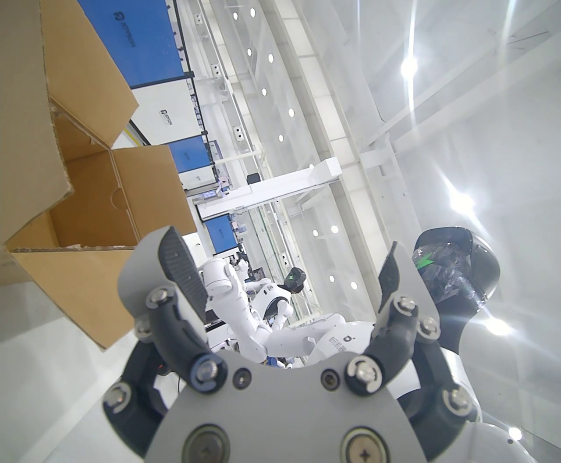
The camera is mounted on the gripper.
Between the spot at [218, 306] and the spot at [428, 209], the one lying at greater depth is the spot at [428, 209].
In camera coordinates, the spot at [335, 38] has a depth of 446 cm.
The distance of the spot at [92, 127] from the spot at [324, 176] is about 528 cm.
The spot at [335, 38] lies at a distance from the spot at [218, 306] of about 608 cm.
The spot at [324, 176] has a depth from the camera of 532 cm.
